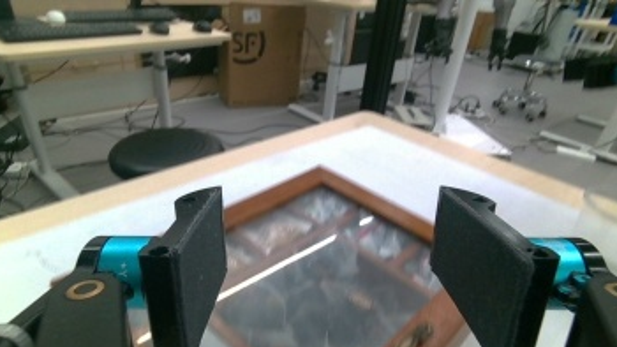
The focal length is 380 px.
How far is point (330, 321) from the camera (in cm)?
24.7
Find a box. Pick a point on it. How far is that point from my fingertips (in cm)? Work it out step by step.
Where the fingertips would meet: at (329, 236), depth ~ 11.4 cm
Box: at (261, 55), depth ~ 263.0 cm
Forward = object depth - fingertip depth = 263.0 - 11.4 = 251.6 cm
Right of the fingertips ~ -24.9 cm
Down from the fingertips ~ -108.4 cm
Distance = sqrt(forward**2 + right**2 + down**2) = sqrt(251.6**2 + (-24.9)**2 + (-108.4)**2) = 275.1 cm
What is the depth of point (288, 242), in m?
0.310
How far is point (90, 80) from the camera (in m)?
1.650
